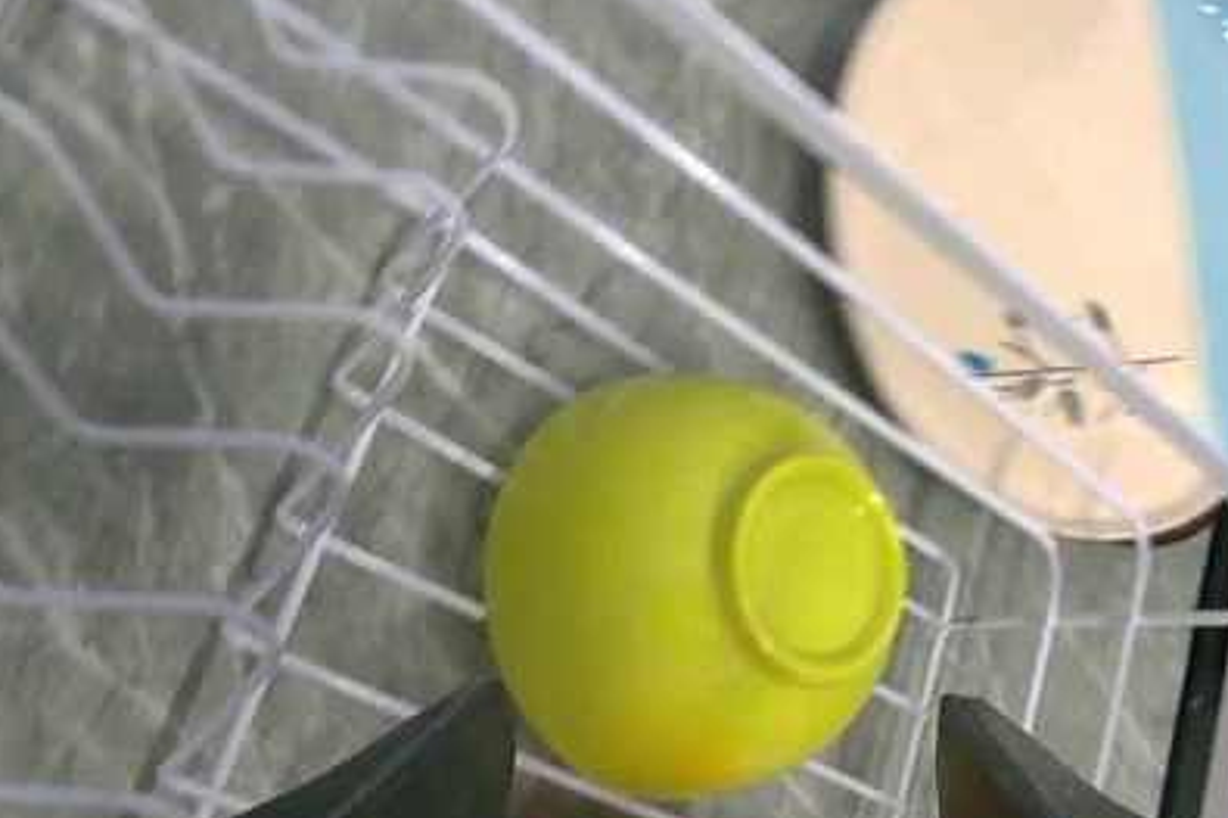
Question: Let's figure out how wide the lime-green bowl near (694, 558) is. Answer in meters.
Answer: Around 0.099 meters

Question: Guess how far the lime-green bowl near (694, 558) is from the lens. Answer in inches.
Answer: Around 10.4 inches

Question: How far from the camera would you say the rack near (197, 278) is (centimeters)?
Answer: Around 27.7 centimeters

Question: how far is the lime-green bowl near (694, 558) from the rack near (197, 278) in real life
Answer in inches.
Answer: Around 5.2 inches

